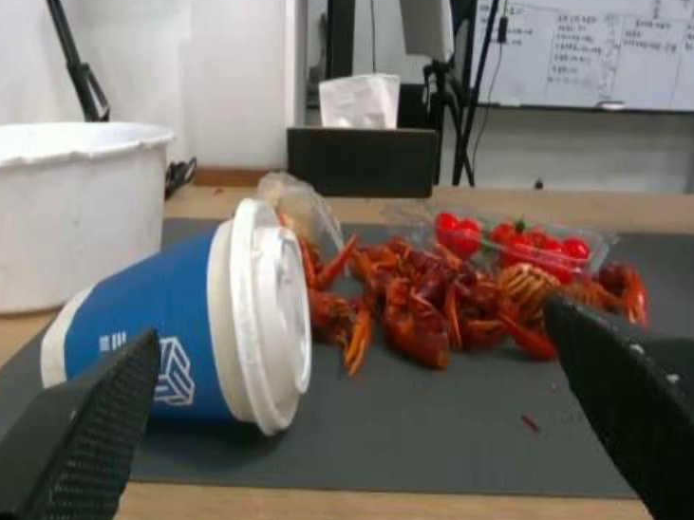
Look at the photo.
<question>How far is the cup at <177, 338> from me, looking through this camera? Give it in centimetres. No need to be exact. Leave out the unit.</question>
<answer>20</answer>
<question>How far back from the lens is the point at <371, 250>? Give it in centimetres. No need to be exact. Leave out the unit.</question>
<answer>42</answer>
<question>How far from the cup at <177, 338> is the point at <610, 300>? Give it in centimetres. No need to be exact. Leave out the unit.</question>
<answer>32</answer>
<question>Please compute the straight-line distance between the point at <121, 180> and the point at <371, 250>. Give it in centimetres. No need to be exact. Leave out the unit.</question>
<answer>21</answer>
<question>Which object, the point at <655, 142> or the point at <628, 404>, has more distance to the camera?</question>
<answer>point at <655, 142></answer>
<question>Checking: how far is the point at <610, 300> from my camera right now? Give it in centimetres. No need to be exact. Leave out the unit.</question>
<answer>36</answer>
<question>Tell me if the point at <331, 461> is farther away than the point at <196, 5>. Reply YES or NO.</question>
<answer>NO.</answer>
